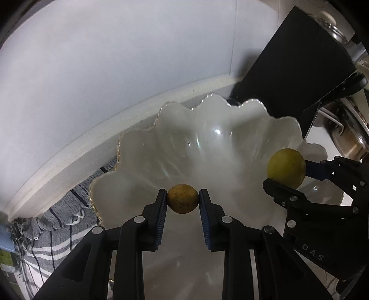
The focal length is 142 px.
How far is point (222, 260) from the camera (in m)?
0.124
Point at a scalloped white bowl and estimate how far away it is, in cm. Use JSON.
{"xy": [208, 129], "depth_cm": 18.4}
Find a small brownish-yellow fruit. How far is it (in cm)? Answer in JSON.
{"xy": [182, 199], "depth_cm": 10.8}
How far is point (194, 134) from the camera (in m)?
0.181
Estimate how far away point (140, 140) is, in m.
0.150
